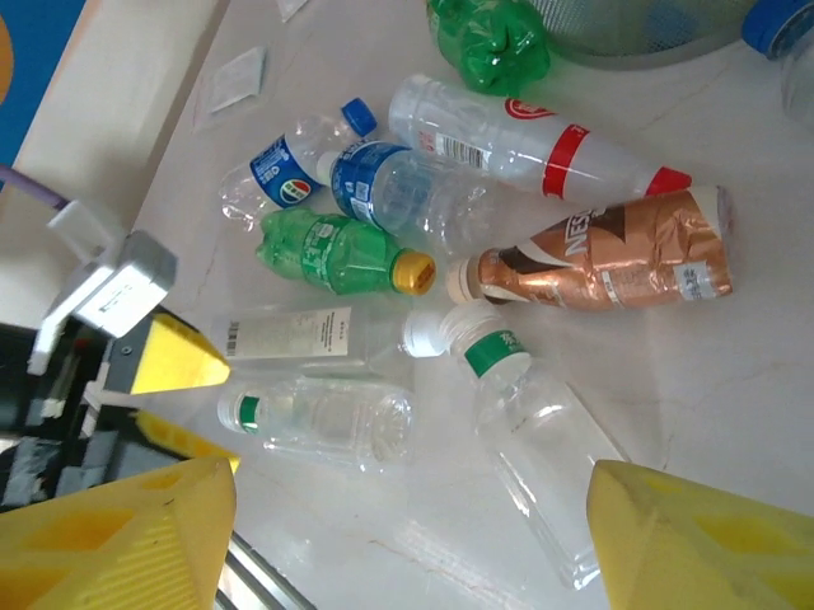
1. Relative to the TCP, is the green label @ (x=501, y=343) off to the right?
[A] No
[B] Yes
[B]
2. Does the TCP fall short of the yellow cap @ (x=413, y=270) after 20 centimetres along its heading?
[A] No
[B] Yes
[B]
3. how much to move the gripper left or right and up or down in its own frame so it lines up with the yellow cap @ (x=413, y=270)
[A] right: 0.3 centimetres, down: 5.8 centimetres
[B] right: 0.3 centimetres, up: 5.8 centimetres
[A]
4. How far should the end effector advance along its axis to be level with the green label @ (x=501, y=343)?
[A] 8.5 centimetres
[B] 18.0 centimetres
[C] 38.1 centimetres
[B]
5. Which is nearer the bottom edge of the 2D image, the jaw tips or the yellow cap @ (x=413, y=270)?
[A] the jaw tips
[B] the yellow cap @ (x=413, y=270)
[A]
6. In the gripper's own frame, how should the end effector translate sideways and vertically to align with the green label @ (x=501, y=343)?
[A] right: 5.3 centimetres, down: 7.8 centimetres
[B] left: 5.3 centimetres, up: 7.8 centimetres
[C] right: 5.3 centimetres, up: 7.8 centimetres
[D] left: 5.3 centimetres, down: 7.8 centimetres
[A]
